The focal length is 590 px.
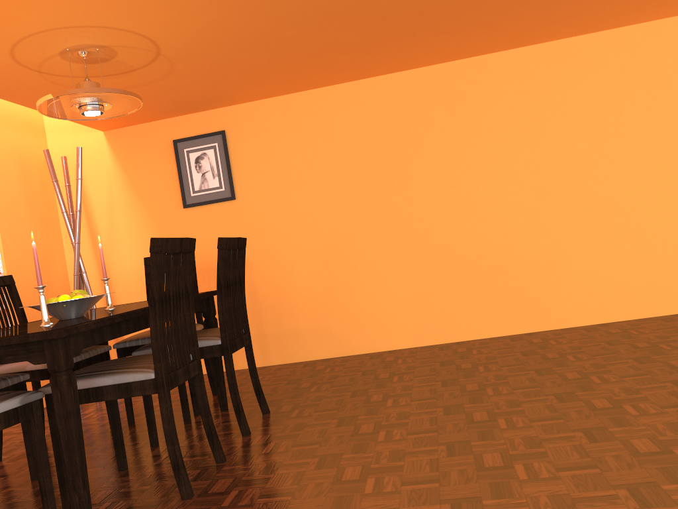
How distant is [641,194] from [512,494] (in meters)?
2.58

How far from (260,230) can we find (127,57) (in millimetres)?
1412

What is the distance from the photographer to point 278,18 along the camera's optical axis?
2.56m

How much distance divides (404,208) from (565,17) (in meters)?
1.37

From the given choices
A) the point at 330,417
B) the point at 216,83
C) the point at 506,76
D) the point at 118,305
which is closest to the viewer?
the point at 330,417

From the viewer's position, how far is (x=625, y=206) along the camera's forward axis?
3.48 metres

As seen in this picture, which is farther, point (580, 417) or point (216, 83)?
point (216, 83)

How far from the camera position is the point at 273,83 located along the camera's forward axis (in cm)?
348

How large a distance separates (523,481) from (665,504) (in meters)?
0.34

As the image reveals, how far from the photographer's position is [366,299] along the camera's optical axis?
373 cm

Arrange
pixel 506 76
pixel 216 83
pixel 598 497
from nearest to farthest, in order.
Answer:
pixel 598 497
pixel 216 83
pixel 506 76

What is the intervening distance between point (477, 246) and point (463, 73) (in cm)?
107

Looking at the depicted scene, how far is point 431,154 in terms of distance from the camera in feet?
11.9

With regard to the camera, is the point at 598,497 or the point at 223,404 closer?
the point at 598,497

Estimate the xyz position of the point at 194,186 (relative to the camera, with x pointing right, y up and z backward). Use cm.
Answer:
(-95, 45, -387)

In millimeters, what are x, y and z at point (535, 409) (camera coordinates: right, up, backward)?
(705, -558, -2109)

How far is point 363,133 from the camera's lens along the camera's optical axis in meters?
3.70

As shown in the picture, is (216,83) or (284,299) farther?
(284,299)

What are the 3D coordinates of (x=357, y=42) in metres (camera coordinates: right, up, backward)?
(0.09, 1.09, -3.02)

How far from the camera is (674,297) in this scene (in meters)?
3.45

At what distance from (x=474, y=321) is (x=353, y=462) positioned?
1944 mm

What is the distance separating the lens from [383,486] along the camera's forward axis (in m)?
1.65

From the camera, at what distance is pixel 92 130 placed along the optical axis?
398 centimetres
